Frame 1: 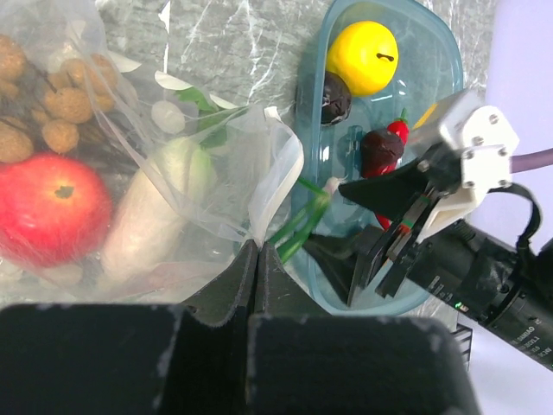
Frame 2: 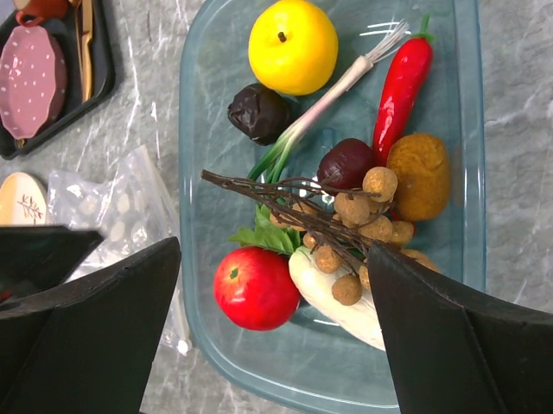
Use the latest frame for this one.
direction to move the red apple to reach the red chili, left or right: right
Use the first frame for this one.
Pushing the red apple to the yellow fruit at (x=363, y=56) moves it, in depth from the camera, farther
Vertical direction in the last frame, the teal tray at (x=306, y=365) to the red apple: up.
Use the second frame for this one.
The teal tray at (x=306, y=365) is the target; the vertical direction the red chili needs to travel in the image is down.
